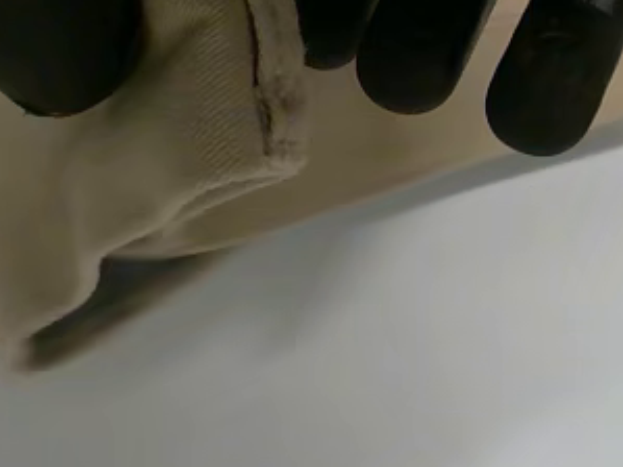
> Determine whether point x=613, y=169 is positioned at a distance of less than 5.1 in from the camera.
No.
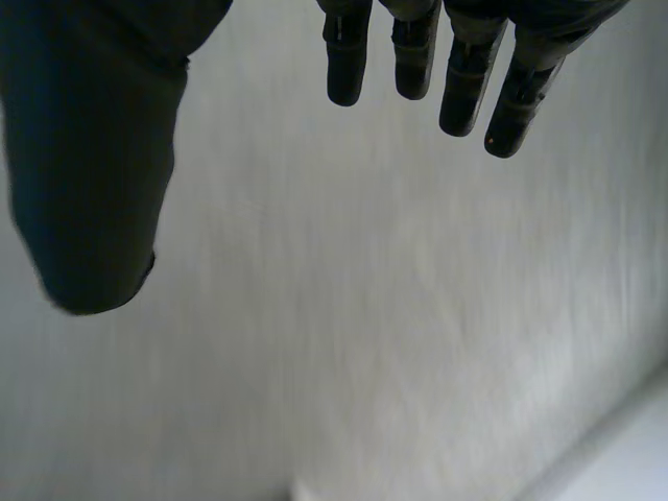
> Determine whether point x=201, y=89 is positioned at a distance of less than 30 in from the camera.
Yes.
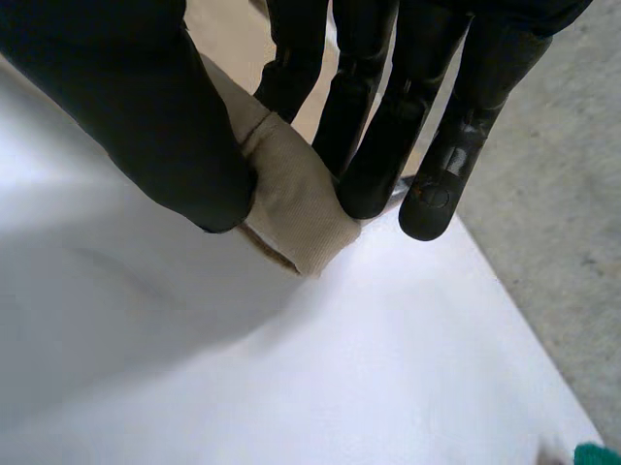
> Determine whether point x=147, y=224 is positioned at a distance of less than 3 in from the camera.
No.
